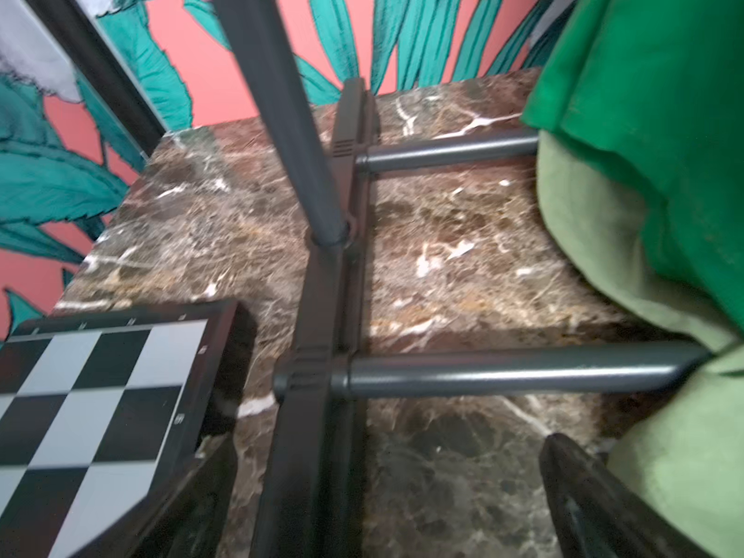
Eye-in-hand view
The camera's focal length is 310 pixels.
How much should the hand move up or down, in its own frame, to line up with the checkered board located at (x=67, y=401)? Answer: Down: 4 centimeters
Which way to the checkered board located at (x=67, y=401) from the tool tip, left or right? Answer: Left
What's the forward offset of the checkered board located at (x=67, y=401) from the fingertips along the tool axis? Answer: 5 centimeters
